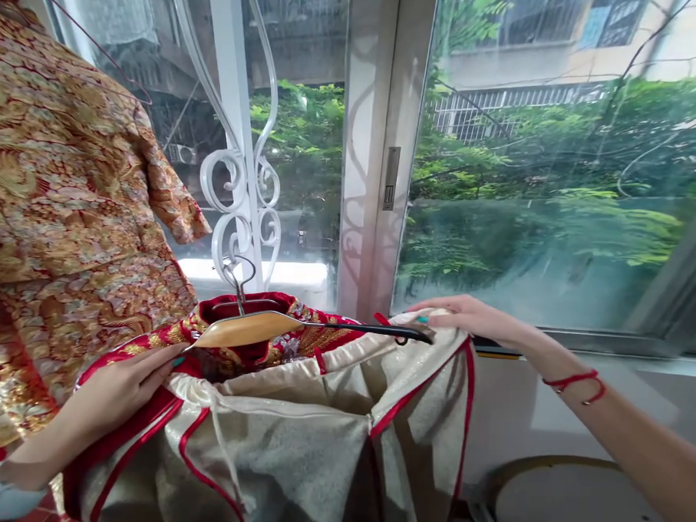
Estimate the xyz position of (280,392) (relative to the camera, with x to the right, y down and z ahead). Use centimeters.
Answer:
(-9.1, 23.0, 32.2)

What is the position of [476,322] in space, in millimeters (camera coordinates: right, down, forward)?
(142, 92, 312)

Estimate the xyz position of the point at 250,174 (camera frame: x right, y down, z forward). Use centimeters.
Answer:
(-13.6, -15.9, 31.6)

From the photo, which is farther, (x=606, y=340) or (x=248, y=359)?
(x=606, y=340)

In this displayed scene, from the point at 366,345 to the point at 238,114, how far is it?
42.6 cm

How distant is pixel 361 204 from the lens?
0.61 m

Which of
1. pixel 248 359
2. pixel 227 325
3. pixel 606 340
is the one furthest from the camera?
pixel 606 340

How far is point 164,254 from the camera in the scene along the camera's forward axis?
0.52 m

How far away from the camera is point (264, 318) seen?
0.937 feet

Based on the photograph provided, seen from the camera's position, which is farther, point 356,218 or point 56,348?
point 356,218

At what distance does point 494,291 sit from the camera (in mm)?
776

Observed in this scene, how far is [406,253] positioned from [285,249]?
1963 millimetres

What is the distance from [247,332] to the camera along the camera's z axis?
0.28 metres

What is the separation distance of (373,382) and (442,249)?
2.36 metres

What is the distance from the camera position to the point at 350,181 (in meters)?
0.59

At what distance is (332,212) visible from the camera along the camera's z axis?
643 mm

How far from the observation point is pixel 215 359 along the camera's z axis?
31.6 cm

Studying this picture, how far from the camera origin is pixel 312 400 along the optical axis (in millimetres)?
342

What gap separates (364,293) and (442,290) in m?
0.22

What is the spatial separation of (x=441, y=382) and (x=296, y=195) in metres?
4.31

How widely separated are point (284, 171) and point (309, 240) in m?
3.09

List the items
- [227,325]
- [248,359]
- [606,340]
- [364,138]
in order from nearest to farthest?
[227,325] → [248,359] → [364,138] → [606,340]
